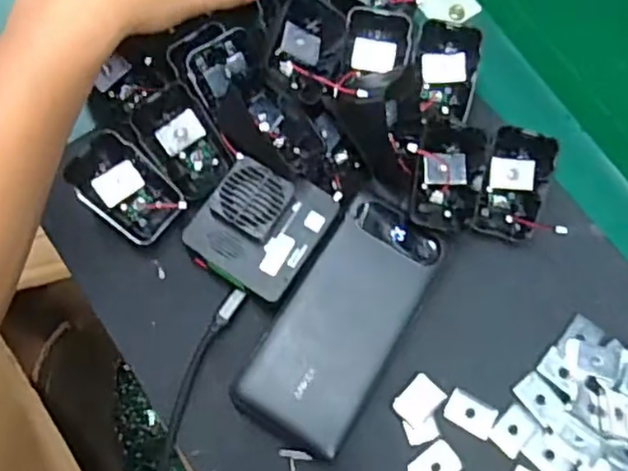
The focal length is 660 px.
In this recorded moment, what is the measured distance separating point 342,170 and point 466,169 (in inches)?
3.13

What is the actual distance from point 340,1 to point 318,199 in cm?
15.1

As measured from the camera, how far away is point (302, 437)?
381 millimetres

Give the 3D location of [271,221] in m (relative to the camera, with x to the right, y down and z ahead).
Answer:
(-0.026, -0.008, 0.391)

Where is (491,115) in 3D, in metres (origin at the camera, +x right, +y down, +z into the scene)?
(0.125, -0.085, 0.467)

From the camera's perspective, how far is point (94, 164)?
41.0 centimetres

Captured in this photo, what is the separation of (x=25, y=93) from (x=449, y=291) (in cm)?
27.1

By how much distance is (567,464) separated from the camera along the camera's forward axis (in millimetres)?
396

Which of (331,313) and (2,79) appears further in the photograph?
(331,313)

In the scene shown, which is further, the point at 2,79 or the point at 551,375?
the point at 551,375

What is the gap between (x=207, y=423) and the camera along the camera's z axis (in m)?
0.397

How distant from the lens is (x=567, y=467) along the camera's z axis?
0.396m

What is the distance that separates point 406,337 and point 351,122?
13.5 cm

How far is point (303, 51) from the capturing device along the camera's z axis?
409 mm

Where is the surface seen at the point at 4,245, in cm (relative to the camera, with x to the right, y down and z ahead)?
(-14.9, 0.5, 31.2)

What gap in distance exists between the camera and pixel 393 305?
0.405 m

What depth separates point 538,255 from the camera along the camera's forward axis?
0.434 meters

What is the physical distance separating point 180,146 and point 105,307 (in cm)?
11.5

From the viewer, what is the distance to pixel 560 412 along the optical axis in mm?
404

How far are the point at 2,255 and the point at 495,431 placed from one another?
29.5cm
